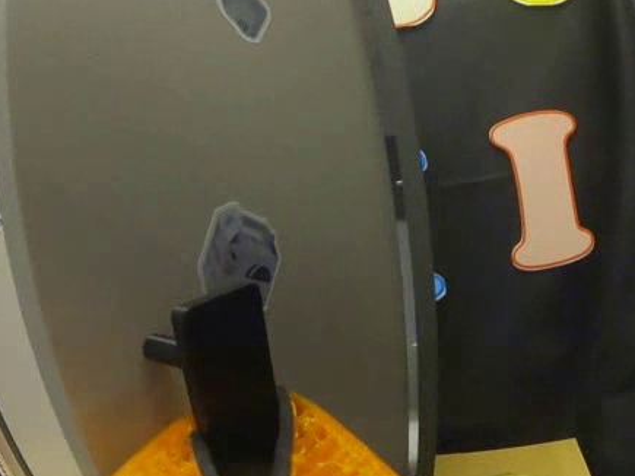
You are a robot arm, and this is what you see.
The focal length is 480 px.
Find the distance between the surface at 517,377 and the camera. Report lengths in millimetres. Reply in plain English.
From the lens, the surface at 517,377 is about 853 millimetres away.
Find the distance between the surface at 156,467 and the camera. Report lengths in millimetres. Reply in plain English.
From the lens, the surface at 156,467 is about 103 millimetres away.
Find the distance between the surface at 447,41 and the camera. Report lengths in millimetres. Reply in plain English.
From the lens, the surface at 447,41 is about 790 millimetres away.
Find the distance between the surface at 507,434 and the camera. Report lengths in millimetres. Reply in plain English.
From the lens, the surface at 507,434 is about 875 millimetres away.
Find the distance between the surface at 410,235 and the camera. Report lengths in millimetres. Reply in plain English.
From the lens, the surface at 410,235 is about 304 millimetres away.
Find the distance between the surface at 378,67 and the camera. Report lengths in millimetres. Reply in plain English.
From the lens, the surface at 378,67 is about 289 millimetres away.
